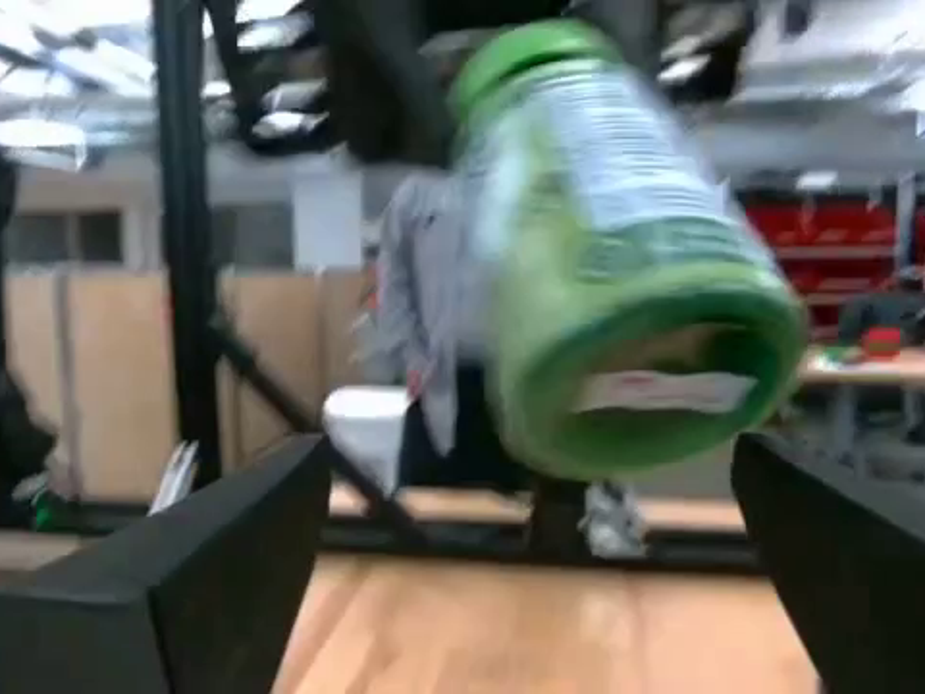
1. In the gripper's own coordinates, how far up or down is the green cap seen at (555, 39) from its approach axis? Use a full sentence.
The gripper's vertical error to the green cap seen at (555, 39), expressed in its own frame, is 2.8 inches up.
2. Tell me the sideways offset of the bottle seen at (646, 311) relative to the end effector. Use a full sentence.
Lining my fingers up with the bottle seen at (646, 311) takes a sideways move of 0.5 inches right.
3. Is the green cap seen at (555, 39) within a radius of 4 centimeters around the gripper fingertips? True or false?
false
